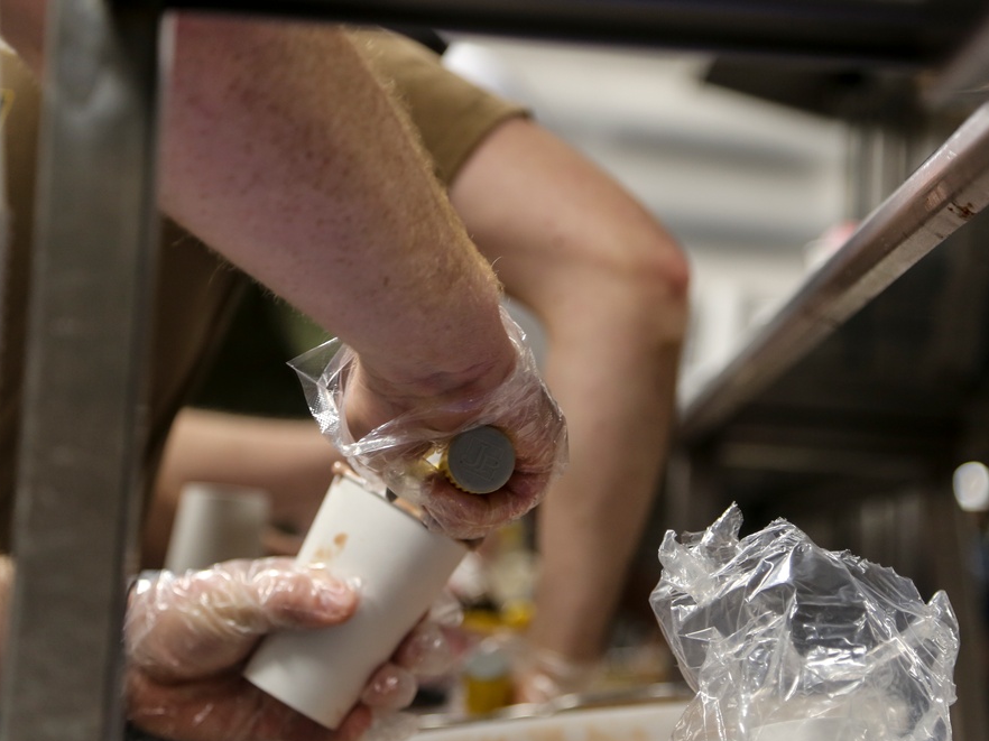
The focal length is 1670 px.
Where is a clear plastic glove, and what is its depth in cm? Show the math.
Location: (220, 644)
Edges: (126, 641), (446, 666)
Size in pixels = √((446 - 126)² + (666 - 641)²) = 321 px
True size ≈ 15.0 cm
Depth = focal length × true size / size in pixels = 1670 × 15.0 / 321 = 78.0 cm
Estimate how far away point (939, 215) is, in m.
0.682
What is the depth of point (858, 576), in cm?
67.9
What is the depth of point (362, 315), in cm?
65.7
